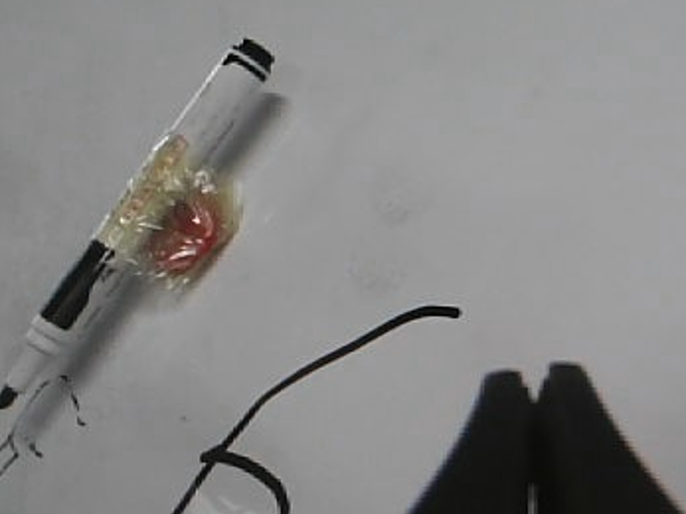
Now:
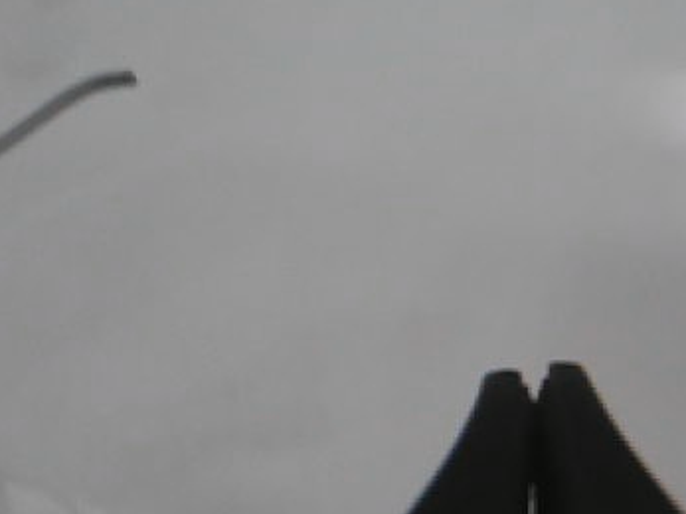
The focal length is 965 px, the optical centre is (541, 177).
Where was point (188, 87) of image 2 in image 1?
[503, 334]
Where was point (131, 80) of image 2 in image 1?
[454, 312]
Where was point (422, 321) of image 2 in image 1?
out of view
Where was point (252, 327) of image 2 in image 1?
out of view
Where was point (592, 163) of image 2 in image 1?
out of view
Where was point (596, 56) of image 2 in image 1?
out of view
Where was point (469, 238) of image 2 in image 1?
out of view
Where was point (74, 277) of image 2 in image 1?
[390, 488]
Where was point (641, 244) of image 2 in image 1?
out of view
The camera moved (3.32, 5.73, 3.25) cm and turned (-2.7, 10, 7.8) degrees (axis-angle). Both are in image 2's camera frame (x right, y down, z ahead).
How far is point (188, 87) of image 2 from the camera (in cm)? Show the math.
In image 1: (503, 334)
Lens distortion: small
Without the rotation = (503, 334) rotated by (2.7, -10, -7.8) degrees = (352, 306)
Shift in y = 306 - 87 = 219 px
Pixels from centre = 306 - 177 = 129 px
Depth = (focal length · move down - pixels from centre · move ahead) / shift = (965 · 5.73 - 129 · 3.25) / 219 = (5529.45 - 419.25) / 219 = 5110.2 / 219 = 23.3 cm
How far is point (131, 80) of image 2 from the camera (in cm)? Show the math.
In image 1: (454, 312)
Lens distortion: small
Without the rotation = (454, 312) rotated by (2.7, -10, -7.8) degrees = (298, 292)
Shift in y = 292 - 80 = 212 px
Pixels from centre = 292 - 177 = 115 px
Depth = (focal length · move down - pixels from centre · move ahead) / shift = (965 · 5.73 - 115 · 3.25) / 212 = (5529.45 - 373.75) / 212 = 5155.7 / 212 = 24.3 cm
